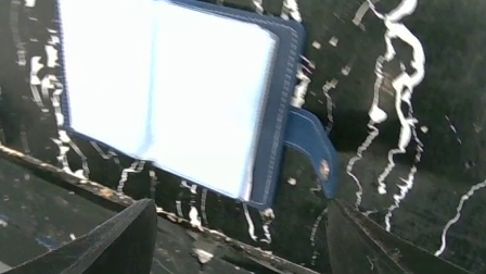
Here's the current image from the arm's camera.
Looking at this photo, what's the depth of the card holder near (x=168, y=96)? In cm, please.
23.8 cm

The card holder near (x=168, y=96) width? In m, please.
0.099 m

